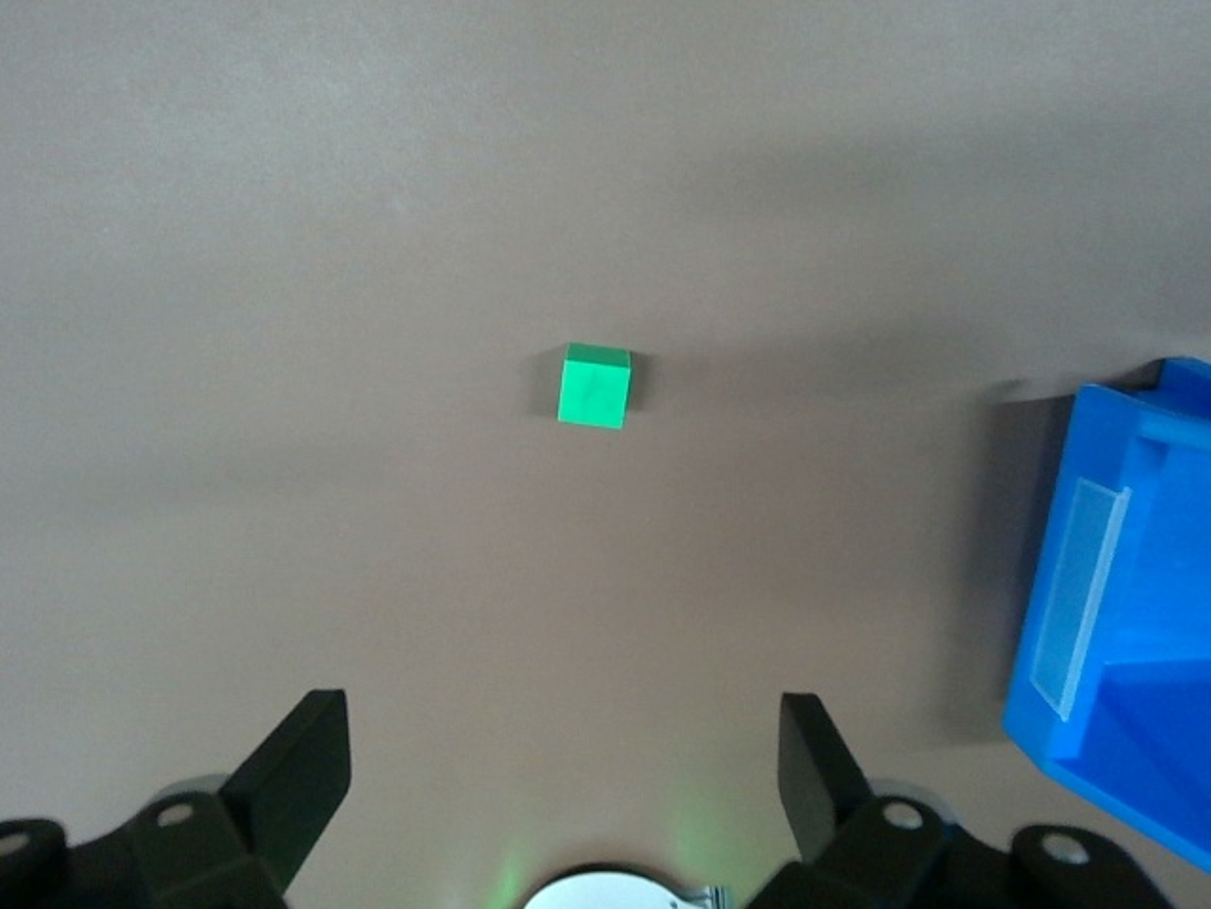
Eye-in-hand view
1. Determine whether the green cube is narrower than 0.05 m.
Options: No | Yes
Yes
